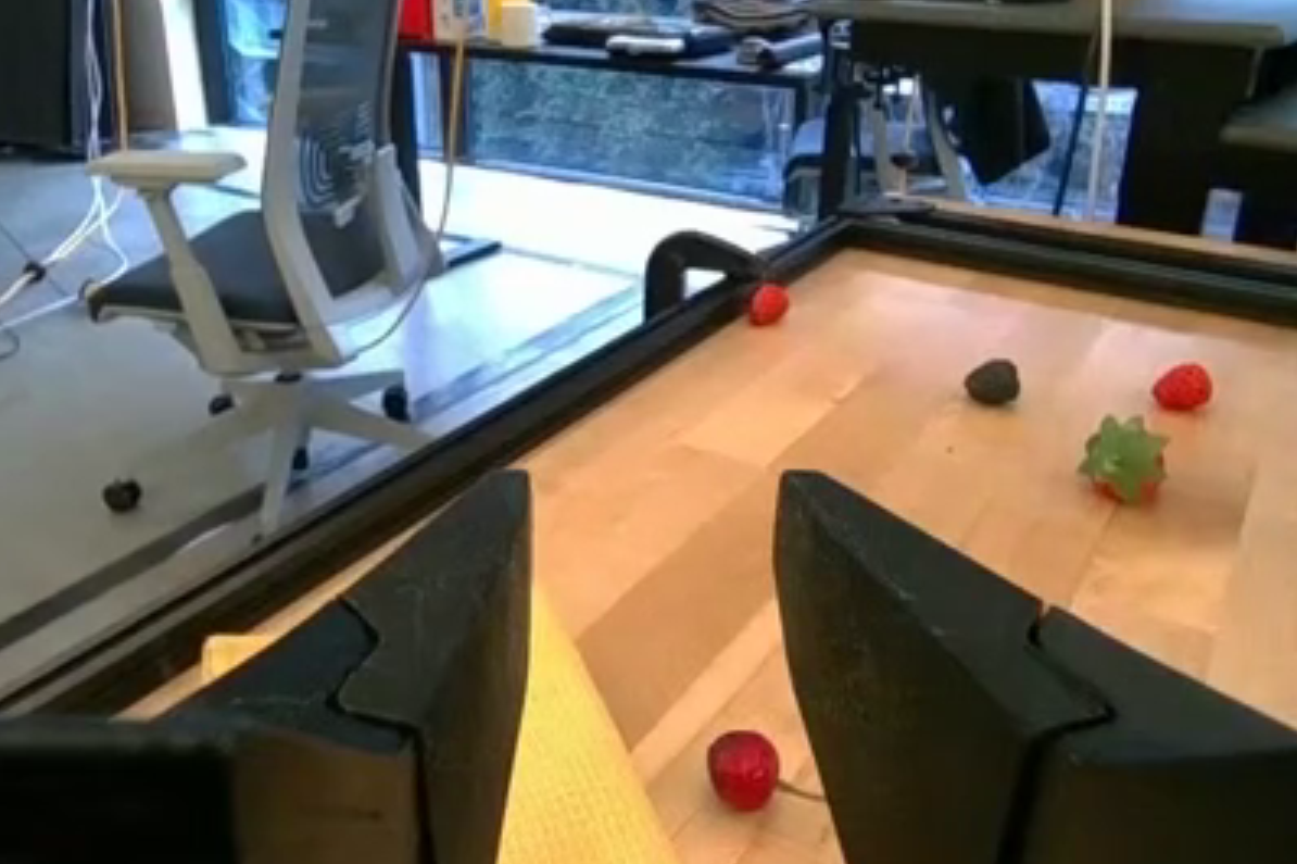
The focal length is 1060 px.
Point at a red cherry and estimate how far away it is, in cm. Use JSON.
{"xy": [767, 304], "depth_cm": 67.1}
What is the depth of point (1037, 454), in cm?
51.5
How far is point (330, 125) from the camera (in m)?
1.797
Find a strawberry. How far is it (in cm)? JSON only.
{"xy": [1122, 467], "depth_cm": 46.5}
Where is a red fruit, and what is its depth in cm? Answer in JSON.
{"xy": [738, 754], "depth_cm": 31.6}
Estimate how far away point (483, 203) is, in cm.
405.5
